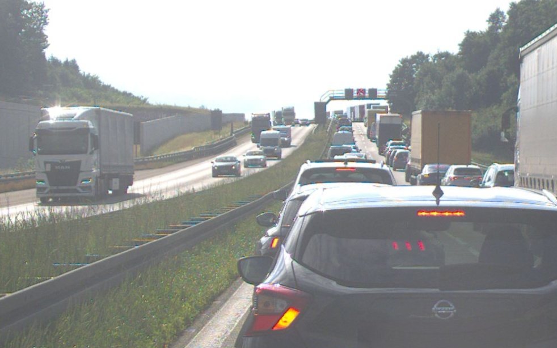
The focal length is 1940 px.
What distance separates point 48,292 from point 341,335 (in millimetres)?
6196

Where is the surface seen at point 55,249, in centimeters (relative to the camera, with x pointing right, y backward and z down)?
(-186, -1636, 63)

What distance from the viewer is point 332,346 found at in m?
7.51

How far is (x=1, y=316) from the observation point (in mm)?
11499

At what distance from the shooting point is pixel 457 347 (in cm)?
744

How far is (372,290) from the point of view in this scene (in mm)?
7422

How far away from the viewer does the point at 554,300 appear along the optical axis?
7388 millimetres

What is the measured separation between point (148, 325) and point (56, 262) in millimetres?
1046

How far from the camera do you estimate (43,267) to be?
14.6 m

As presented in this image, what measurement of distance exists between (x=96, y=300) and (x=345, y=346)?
26.7ft

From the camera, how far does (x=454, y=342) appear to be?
746cm

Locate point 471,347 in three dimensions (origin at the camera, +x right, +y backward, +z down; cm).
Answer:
(74, -742, 66)

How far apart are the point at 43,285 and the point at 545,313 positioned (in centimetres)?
698

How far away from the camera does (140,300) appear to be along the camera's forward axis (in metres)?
15.8

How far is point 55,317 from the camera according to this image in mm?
13704

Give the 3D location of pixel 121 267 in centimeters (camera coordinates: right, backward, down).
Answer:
(-138, -1714, 82)
